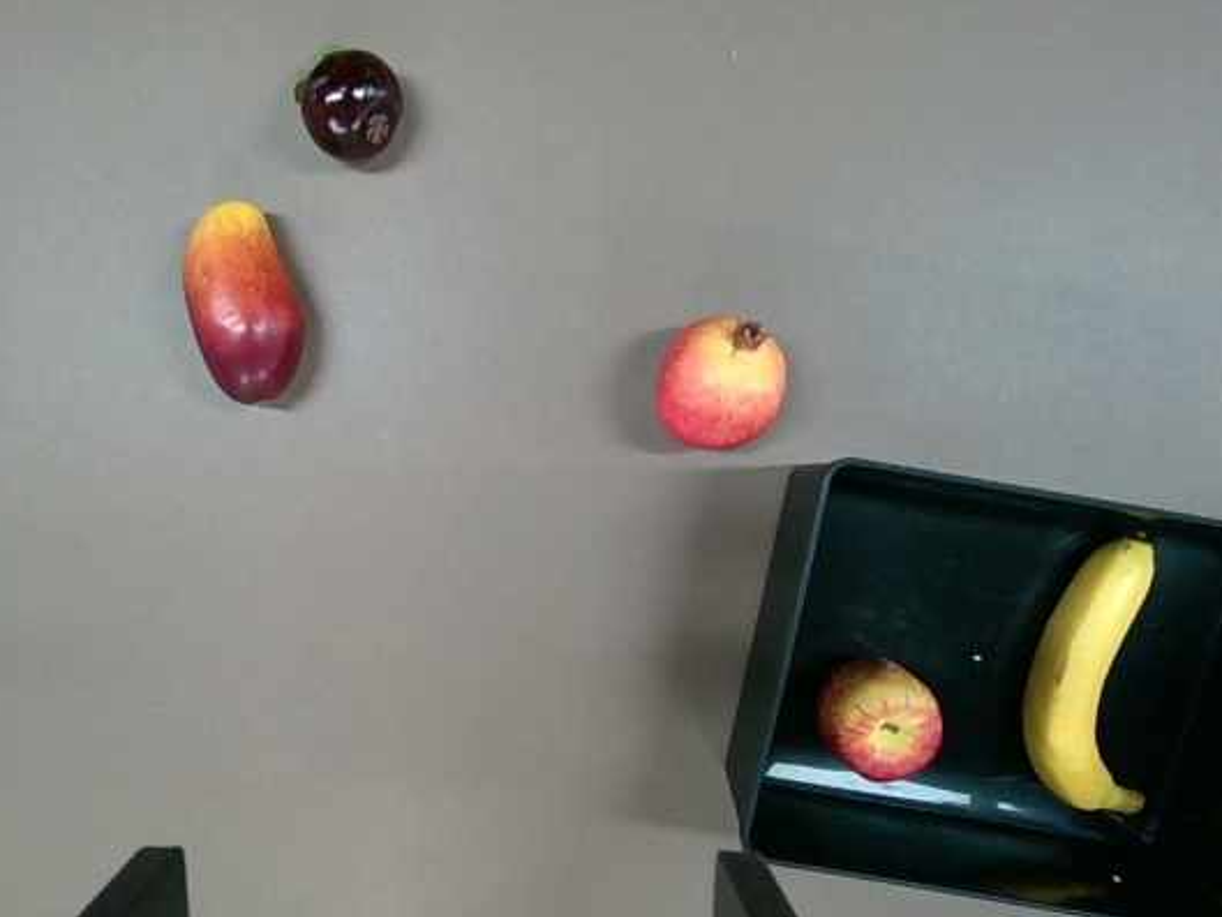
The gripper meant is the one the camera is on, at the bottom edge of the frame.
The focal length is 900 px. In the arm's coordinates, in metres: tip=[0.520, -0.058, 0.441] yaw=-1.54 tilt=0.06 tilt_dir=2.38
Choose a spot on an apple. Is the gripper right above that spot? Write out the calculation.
Apple: pixel (721, 377)
Spot straight below the gripper: (521, 563)
Error right in the image ≈ 0.119 m
Error up in the image ≈ 0.115 m
Image right, in the arm's axes = (cos(yaw), sin(yaw)) = (cos(-1.54), sin(-1.54)) = (0.031, -1.000)
Image up, in the arm's axes = (-sin(yaw), cos(yaw)) = (1.000, 0.031)
Move = error right × image right + error up × image up = 0.119 × (0.031, -1.000) + 0.115 × (1.000, 0.031) = (0.119, -0.115) m
Goal = tip + move = (0.520, -0.058) + (0.119, -0.115) = (0.639, -0.173) m
Length of the move = √(0.119² + (-0.115)²) = 0.165 m
Lined up (within 0.02 m)? 0.165 ≥ 0.02, so no
